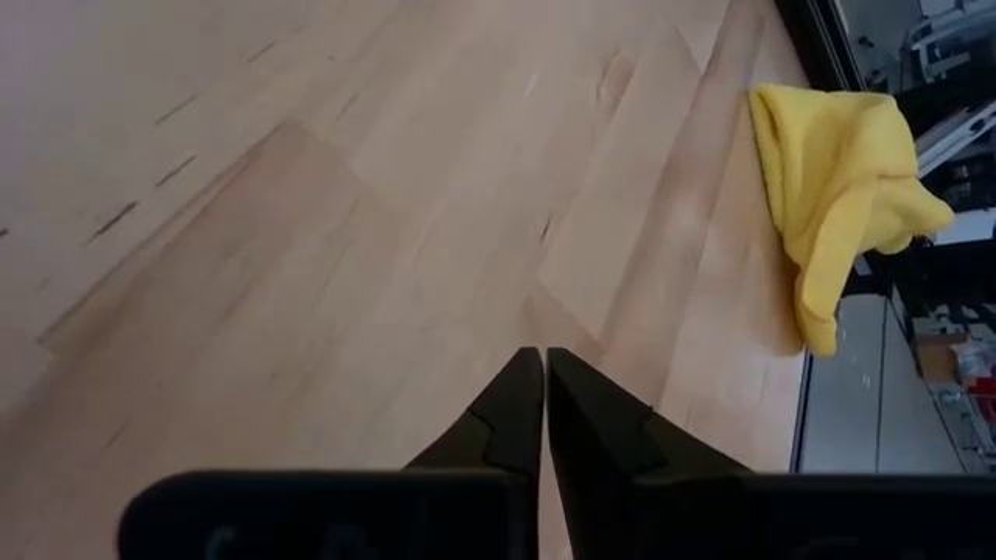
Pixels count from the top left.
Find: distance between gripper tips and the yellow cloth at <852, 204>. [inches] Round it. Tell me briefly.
roughly 12 in
